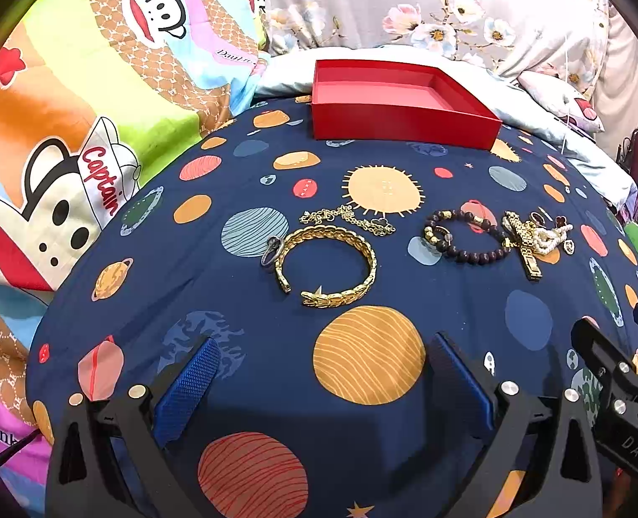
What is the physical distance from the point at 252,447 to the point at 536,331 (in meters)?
0.167

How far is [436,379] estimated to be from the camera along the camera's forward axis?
0.103m

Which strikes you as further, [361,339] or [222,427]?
[361,339]

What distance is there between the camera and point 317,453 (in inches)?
3.33

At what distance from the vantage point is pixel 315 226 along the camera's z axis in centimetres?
17.6

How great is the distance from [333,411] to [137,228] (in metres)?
0.211

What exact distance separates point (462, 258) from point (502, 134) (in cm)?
37.9

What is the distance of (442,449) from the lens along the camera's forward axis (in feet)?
0.262

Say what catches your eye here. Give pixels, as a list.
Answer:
- monkey-cartoon quilt (91, 114)

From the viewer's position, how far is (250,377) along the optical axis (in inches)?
4.26

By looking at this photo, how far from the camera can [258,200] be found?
197 millimetres

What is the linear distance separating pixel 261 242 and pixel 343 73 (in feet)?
1.351

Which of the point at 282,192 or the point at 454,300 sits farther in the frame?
the point at 282,192

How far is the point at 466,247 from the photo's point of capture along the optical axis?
0.158m

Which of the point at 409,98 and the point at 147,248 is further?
the point at 409,98

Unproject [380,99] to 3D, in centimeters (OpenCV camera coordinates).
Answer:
(9.9, -25.8, 35.0)

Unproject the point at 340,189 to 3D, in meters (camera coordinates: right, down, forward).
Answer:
(0.017, -0.056, 0.203)

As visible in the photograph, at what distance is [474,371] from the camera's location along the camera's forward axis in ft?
0.242
